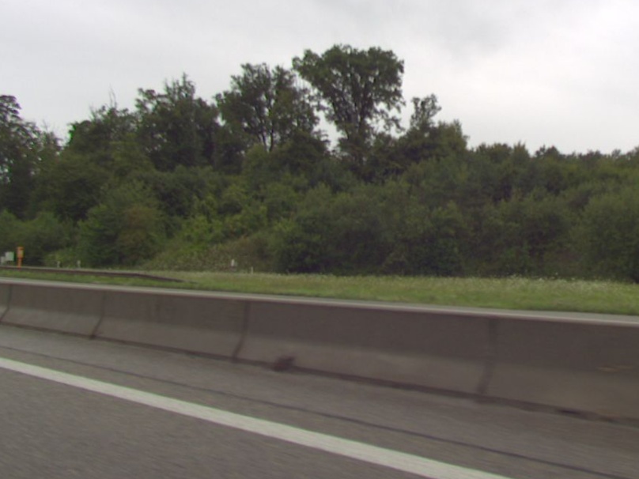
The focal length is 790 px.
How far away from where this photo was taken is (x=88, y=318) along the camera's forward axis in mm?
13809

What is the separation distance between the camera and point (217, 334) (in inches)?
431

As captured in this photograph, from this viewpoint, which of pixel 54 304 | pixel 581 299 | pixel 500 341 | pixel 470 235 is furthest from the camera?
pixel 470 235

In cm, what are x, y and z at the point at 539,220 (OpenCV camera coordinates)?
(2236, -193, 7792)

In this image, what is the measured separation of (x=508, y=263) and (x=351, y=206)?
16624 millimetres

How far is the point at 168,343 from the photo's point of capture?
11.7 metres

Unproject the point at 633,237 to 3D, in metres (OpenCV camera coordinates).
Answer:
(20.13, -0.09, 48.67)

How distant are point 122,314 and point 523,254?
6790 centimetres

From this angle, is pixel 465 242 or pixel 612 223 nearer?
pixel 612 223

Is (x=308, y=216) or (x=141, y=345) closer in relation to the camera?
(x=141, y=345)

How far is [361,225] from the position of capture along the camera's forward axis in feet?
254

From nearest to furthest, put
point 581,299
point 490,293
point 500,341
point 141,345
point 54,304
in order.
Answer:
point 500,341
point 141,345
point 54,304
point 581,299
point 490,293

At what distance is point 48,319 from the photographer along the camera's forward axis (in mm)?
14936

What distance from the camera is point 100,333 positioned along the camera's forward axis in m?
13.3

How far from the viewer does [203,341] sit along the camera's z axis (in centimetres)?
1101

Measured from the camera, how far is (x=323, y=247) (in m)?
78.5

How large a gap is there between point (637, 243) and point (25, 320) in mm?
41708

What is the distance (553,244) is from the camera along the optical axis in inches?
3054

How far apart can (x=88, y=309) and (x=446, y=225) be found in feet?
216

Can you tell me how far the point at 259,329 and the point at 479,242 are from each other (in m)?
69.5

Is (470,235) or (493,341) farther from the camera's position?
(470,235)

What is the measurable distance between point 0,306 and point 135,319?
18.3ft

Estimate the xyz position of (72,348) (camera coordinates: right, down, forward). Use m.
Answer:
(-3.66, 1.59, 12.34)
